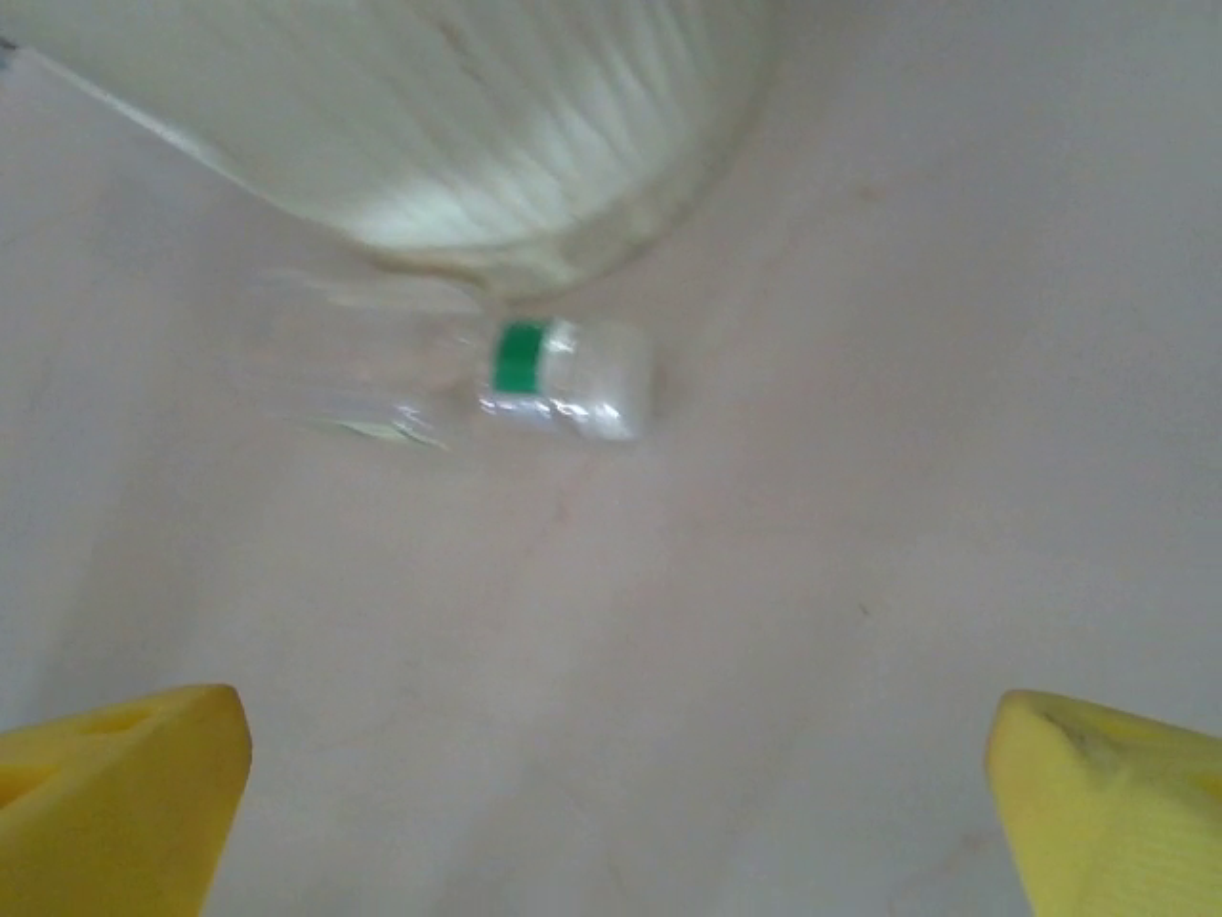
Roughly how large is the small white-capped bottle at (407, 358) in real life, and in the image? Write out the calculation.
True size ≈ 16.1 cm
Edges: (235, 337), (652, 389)
Apparent size = √((652 - 235)² + (389 - 337)²) = 420 px
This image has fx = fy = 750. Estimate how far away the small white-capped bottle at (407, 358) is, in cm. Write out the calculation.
Distance from the camera = focal length × true size / apparent size = 750 × 16.1 / 420 = 28.8 cm
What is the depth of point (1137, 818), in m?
0.069
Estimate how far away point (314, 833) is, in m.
0.287
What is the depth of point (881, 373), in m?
0.249
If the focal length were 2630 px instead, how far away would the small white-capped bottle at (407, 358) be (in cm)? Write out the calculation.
Distance from the camera = focal length × true size / apparent size = 2630 × 16.1 / 420 = 100.8 cm
